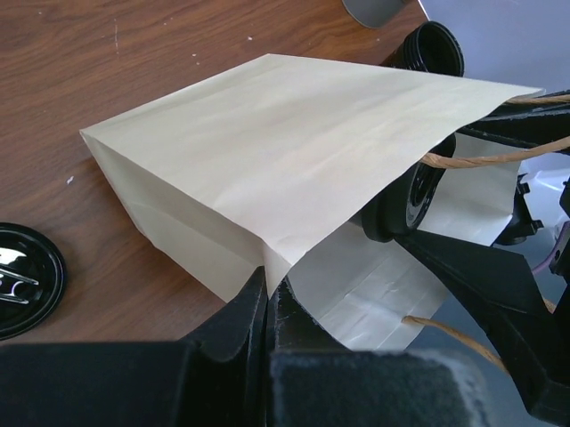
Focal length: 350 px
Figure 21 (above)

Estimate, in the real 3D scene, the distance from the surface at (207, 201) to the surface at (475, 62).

~0.727 meters

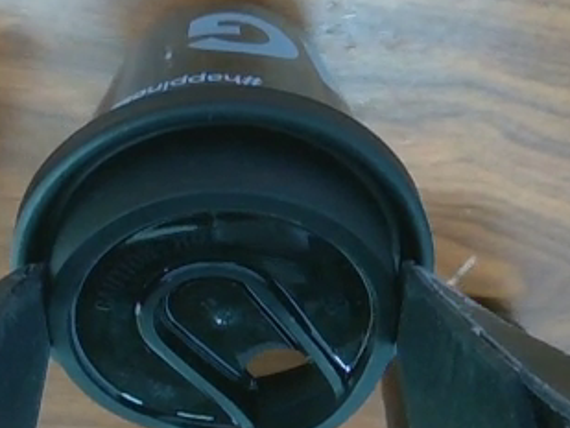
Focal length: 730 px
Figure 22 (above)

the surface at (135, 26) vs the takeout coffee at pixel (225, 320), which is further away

the surface at (135, 26)

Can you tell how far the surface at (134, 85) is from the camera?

~0.151 meters

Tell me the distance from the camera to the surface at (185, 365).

~0.142 meters

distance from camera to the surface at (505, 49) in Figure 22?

~0.243 meters

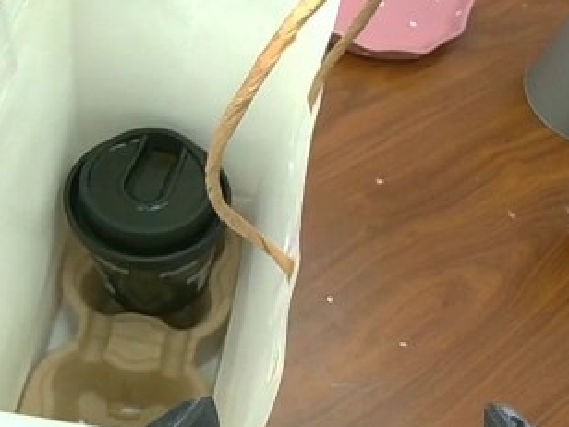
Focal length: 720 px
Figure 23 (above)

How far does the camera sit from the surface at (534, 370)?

~0.541 meters

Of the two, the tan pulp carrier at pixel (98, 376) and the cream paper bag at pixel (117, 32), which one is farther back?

the tan pulp carrier

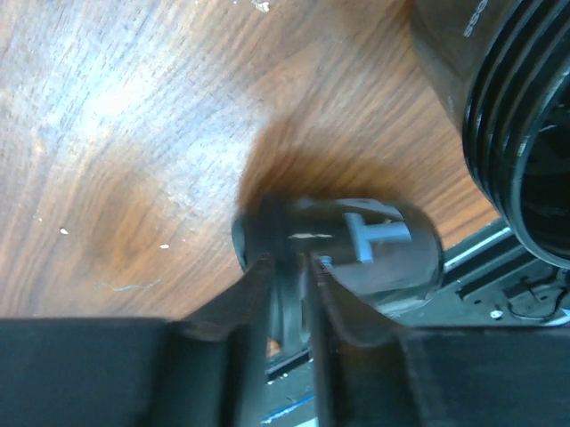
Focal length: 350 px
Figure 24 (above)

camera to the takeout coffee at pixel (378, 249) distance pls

~0.175 meters

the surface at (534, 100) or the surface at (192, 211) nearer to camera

the surface at (534, 100)

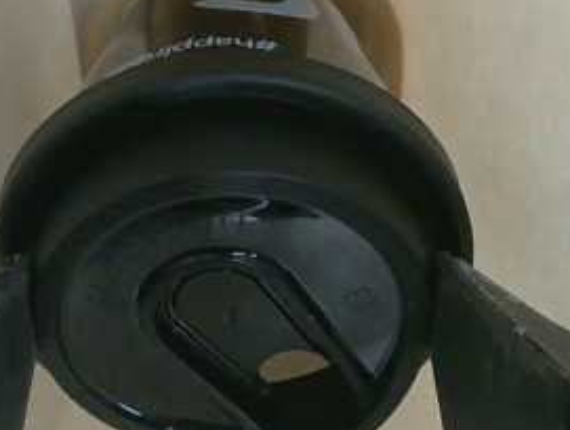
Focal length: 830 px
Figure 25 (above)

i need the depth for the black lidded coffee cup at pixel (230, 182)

~0.123 meters

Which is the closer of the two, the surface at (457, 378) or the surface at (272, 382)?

the surface at (457, 378)

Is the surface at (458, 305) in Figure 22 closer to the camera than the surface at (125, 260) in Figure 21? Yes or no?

yes

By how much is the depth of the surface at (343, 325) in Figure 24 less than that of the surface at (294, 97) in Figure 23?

0.263 meters

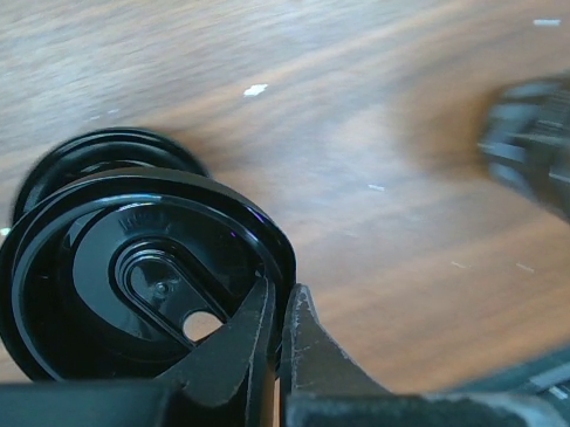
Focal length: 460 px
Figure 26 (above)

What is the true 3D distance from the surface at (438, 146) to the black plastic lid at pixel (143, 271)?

~0.189 meters

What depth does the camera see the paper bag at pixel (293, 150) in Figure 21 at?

~0.175 meters

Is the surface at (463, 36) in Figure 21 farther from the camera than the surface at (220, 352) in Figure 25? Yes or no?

yes

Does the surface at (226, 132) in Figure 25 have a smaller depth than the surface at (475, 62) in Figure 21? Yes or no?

yes

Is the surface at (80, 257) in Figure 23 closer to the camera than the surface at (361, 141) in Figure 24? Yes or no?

no

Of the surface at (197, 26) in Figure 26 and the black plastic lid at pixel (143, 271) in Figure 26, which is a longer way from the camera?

the surface at (197, 26) in Figure 26

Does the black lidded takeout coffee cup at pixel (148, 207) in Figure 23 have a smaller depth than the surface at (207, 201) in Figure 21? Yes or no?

no

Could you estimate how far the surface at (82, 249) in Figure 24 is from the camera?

~0.242 meters

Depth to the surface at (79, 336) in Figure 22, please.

~0.141 meters

